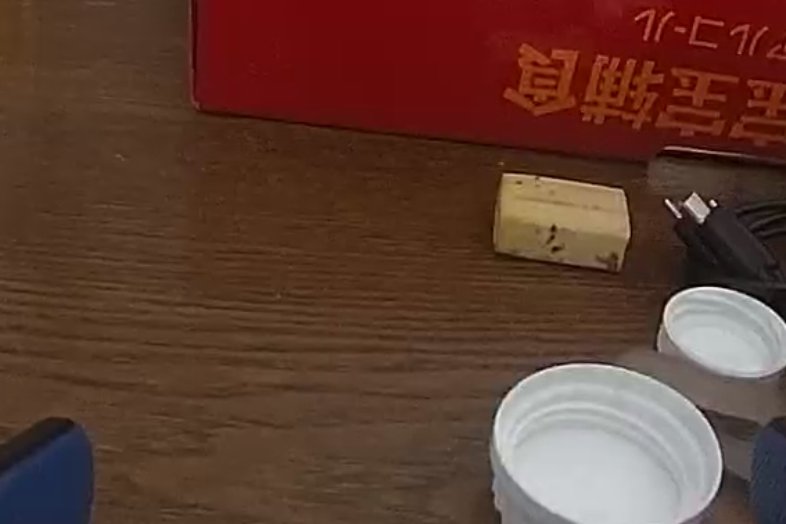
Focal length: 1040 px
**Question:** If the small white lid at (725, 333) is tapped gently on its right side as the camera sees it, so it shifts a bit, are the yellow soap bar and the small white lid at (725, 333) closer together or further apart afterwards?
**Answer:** closer together

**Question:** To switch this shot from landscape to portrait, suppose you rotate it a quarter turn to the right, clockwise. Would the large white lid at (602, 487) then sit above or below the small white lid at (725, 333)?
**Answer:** above

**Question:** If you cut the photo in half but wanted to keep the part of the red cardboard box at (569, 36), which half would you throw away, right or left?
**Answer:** left

